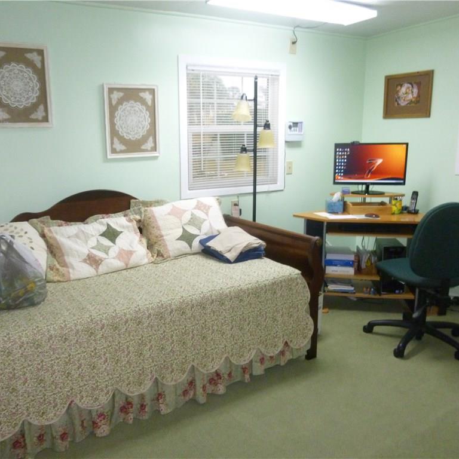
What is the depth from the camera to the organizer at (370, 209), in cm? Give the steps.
Edge pixels: (344, 207), (391, 208)
Real size parallel to the image plane ≈ 40.7 cm
Apparent size = √((391 − 344)² + (208 − 207)²) = 47 px
Focal length ≈ 440 px
Distance = focal length × real size ÷ apparent size = 440 × 40.7 ÷ 47 = 381.0 cm
